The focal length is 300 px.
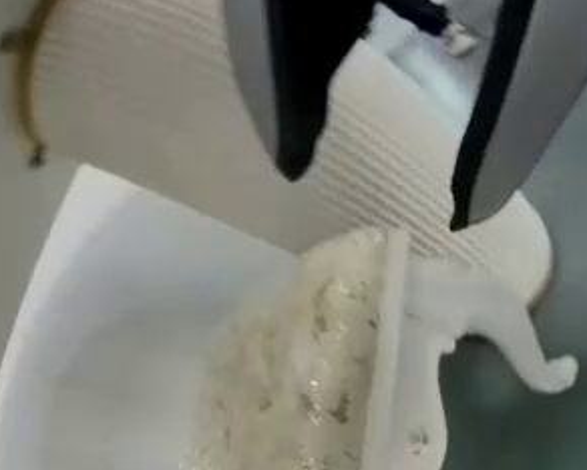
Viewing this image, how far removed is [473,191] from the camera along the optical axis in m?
0.09

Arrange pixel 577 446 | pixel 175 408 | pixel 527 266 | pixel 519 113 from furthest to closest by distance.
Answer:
pixel 175 408 → pixel 527 266 → pixel 577 446 → pixel 519 113

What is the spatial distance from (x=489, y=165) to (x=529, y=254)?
398 mm

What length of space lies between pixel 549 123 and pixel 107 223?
70.1 centimetres

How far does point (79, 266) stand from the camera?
54.0cm

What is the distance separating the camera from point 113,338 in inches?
19.67

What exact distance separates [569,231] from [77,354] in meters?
0.87

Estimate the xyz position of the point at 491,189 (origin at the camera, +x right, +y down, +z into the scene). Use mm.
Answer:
(59, -17, 86)

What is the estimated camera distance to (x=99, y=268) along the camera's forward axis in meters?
0.56

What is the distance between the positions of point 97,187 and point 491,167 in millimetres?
732

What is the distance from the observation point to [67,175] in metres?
0.60

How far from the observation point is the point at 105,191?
639 millimetres

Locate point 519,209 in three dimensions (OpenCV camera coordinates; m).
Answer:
(0.305, -0.054, 0.372)

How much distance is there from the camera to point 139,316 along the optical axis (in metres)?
0.54

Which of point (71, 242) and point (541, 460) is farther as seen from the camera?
point (71, 242)

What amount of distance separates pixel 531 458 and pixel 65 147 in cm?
68.6

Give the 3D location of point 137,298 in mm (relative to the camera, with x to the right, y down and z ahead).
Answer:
(-305, 108, 557)

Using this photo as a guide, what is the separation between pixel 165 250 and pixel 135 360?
9.24 inches

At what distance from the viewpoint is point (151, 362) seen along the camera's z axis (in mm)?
506

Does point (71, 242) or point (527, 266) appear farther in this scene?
point (71, 242)

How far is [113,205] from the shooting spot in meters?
0.63

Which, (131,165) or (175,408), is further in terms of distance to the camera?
(175,408)

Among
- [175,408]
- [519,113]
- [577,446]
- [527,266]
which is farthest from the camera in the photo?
[175,408]
